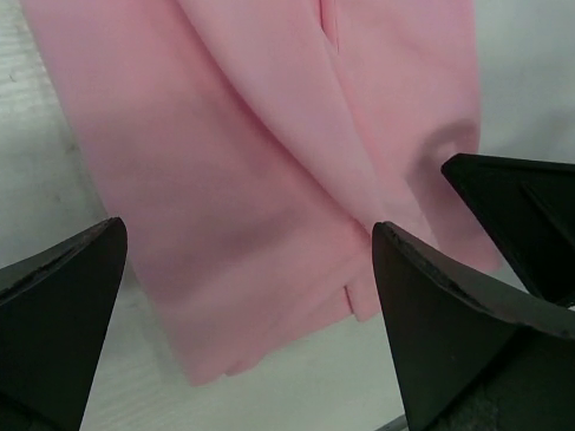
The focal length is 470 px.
For this image, determine the depth of the pink cloth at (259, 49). Measure in m. Tell me briefly. Answer: Approximately 0.200 m.
How far should you strafe to line up with the pink cloth in m? Tell me briefly. Answer: Something like 0.001 m right.
